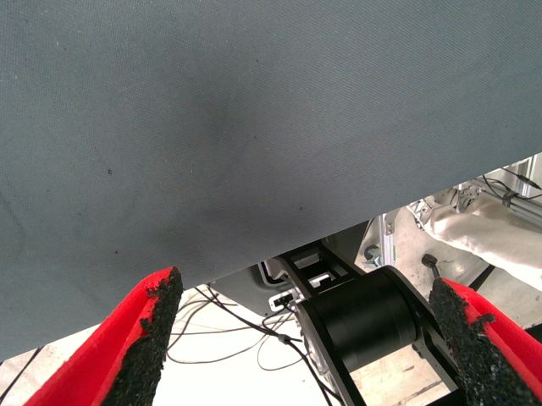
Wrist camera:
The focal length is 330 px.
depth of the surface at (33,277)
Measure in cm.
17 cm, roughly.

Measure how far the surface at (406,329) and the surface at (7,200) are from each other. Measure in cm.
Roughly 49 cm in a straight line.

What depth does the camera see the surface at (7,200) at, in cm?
Depth: 15 cm.

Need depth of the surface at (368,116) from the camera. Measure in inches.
About 8 in.

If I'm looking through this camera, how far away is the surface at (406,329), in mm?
Looks like 474 mm.

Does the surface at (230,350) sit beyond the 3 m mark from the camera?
no

